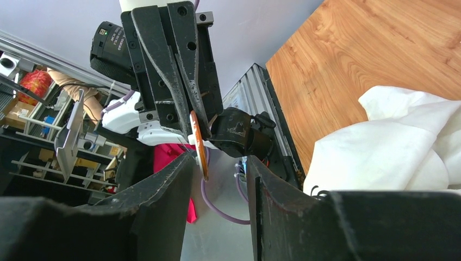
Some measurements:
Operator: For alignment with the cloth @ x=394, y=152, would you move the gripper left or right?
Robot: right
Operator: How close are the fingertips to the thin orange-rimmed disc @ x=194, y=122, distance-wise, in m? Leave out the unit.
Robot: 0.028
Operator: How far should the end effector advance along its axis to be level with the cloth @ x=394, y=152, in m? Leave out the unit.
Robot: 0.060
